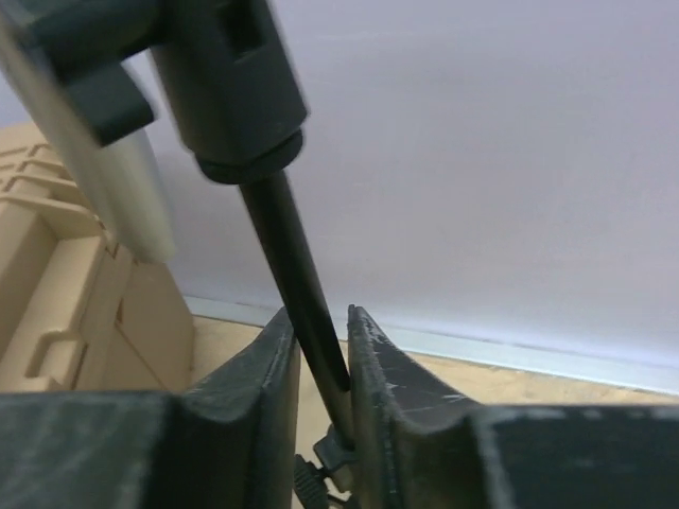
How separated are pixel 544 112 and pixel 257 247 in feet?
0.777

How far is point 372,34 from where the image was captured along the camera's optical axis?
0.237 metres

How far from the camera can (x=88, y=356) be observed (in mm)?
199

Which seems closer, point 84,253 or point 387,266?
point 84,253

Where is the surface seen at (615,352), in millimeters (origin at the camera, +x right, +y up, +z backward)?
(197, -70, -331)

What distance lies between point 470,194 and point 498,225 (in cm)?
2.9

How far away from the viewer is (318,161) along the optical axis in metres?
0.305

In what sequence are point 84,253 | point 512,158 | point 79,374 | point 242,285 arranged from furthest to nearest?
1. point 242,285
2. point 512,158
3. point 84,253
4. point 79,374

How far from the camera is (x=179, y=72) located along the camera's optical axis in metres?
0.062

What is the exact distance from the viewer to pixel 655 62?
0.207m

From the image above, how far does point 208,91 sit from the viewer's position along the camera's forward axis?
6.2 cm

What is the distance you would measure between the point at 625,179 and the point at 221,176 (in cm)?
24.7

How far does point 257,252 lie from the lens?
1.280 feet

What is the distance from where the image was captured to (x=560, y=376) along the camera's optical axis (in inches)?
13.07

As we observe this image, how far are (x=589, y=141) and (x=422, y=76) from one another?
0.303 feet

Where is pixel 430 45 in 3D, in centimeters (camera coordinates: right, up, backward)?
(4.5, 10.4, -23.1)

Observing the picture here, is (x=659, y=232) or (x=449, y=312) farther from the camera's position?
(x=449, y=312)

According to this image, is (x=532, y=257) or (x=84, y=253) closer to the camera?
(x=84, y=253)

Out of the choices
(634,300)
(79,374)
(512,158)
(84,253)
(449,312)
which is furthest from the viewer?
(449,312)

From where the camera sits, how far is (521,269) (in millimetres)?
314

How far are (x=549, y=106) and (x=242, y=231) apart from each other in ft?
0.788

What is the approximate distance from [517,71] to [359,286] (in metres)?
0.204

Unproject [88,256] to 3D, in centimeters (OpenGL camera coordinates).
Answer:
(-12.3, -0.1, -22.1)
